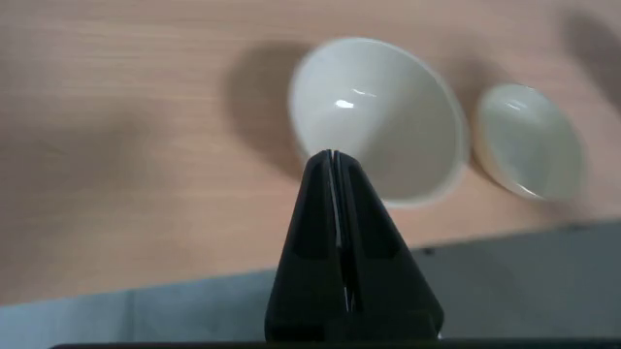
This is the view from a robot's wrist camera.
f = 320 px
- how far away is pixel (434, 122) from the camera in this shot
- 28.1 cm
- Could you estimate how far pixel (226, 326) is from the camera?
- 90.5 cm
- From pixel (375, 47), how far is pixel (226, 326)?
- 87.9 cm
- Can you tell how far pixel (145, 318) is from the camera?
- 84.7 cm
